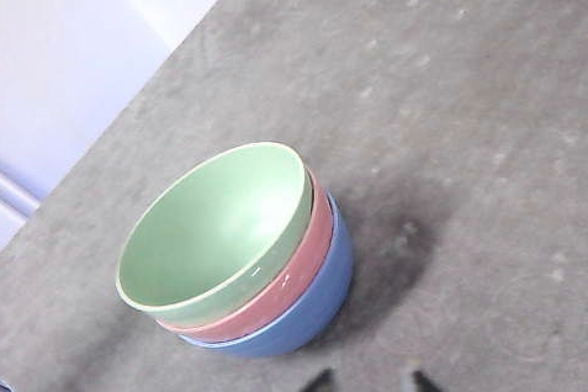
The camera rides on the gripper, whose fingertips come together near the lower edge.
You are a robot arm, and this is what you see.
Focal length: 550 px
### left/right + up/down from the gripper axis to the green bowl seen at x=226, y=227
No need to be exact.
left by 12 cm, down by 6 cm

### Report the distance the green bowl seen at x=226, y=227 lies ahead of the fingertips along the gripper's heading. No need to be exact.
32 cm

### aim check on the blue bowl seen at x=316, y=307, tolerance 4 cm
no

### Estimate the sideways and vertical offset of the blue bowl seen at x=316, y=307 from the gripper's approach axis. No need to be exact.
left by 4 cm, down by 8 cm

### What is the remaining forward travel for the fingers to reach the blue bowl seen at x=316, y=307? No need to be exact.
22 cm

